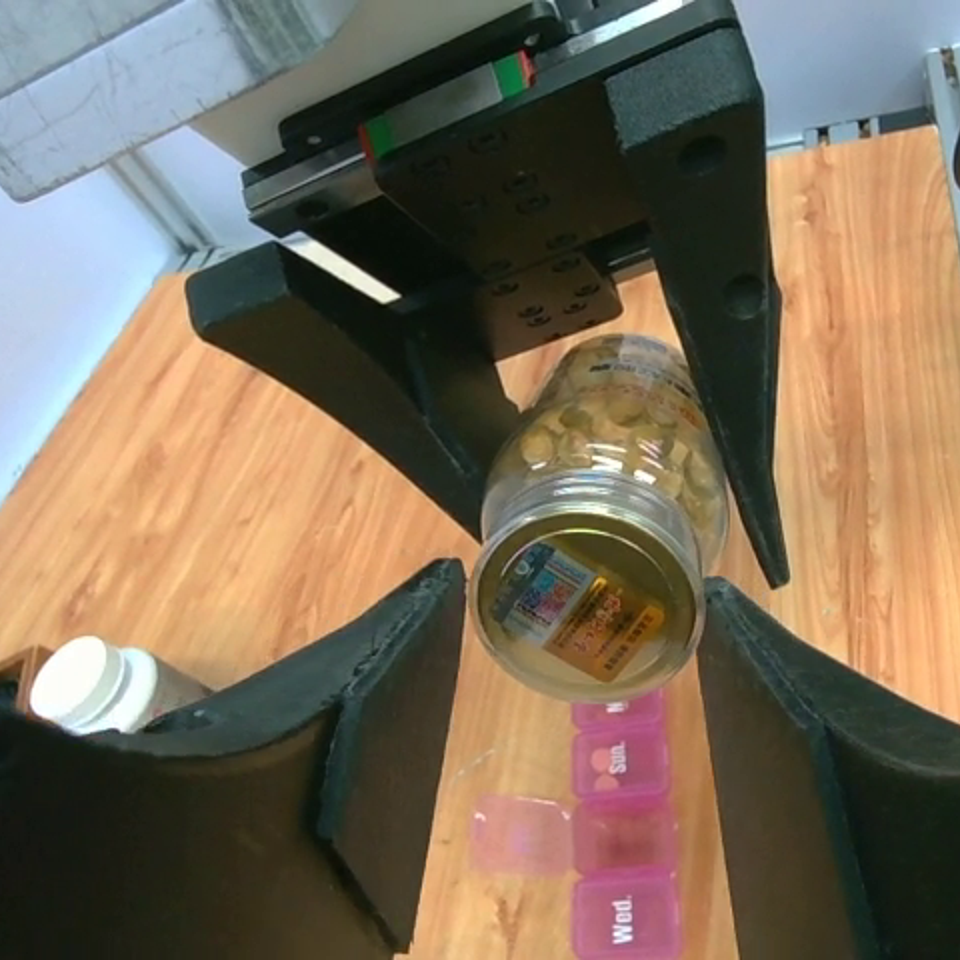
left or right from the fingertips to the pink pill box at (621, 761): Right.
forward gripper travel left to the pink pill box at (621, 761): 37 mm.
end effector lateral offset to the jar at (603, 511): Right by 4 mm.
